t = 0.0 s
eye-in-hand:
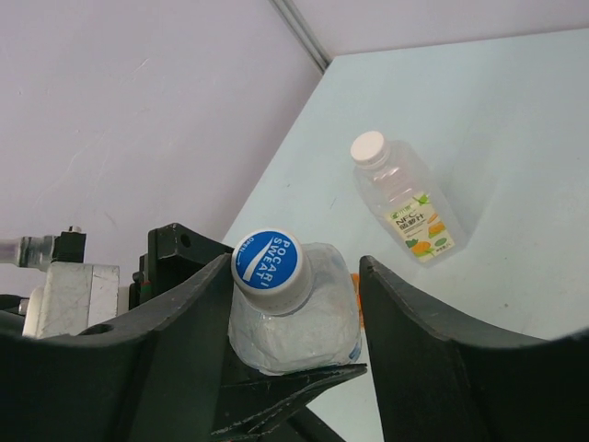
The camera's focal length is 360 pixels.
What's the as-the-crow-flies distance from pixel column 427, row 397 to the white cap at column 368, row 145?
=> roughly 0.326m
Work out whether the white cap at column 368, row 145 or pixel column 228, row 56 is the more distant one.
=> pixel column 228, row 56
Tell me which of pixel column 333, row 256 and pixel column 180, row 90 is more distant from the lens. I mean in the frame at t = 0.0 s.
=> pixel column 180, row 90
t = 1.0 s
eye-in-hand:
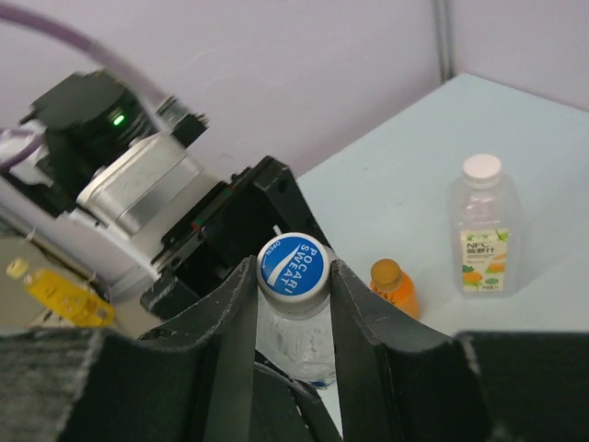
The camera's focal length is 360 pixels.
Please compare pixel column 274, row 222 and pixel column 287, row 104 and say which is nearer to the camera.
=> pixel column 274, row 222
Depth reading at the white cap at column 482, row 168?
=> roughly 0.389m
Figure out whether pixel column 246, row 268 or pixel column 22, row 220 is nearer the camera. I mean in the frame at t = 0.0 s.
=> pixel column 246, row 268
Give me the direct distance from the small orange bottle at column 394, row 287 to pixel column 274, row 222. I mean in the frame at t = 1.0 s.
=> roughly 0.291m
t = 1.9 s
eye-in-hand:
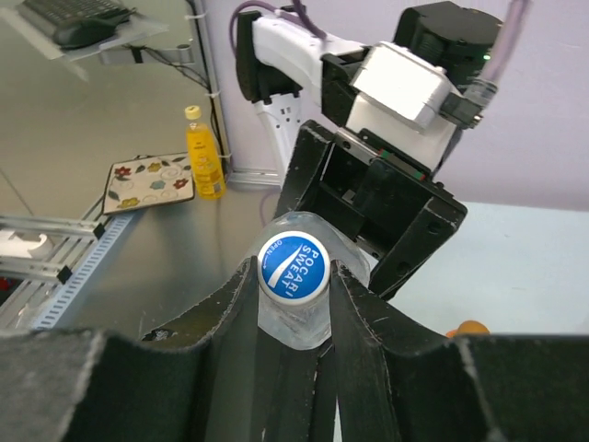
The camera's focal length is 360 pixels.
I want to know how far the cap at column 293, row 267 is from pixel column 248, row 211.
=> roughly 0.722m
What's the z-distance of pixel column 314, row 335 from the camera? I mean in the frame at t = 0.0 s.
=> roughly 0.174m
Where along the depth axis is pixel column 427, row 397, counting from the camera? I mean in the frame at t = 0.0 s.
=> roughly 0.072m
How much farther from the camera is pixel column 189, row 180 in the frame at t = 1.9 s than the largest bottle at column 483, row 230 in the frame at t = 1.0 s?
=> 0.488m
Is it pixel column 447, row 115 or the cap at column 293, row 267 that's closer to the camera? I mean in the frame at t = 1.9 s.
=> the cap at column 293, row 267
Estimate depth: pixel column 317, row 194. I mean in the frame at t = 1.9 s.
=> roughly 0.260m
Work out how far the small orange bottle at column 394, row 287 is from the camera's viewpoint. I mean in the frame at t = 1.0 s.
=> roughly 0.474m
